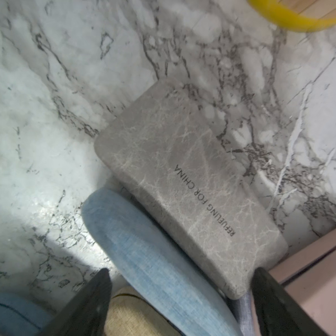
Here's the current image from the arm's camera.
Along where the gripper points, the separation between its tips and the light blue fabric case at (150,256) is 11 millimetres.
Along where the gripper points, the separation between its tips and the flat grey marbled case at (188,189) is 45 millimetres.
To line up with the light blue fabric case at (150,256), the gripper must shift left.
The in-plane displacement between the gripper axis and the flat grey marbled case at (188,189) amounts to 8 millimetres to the right and 20 millimetres up.
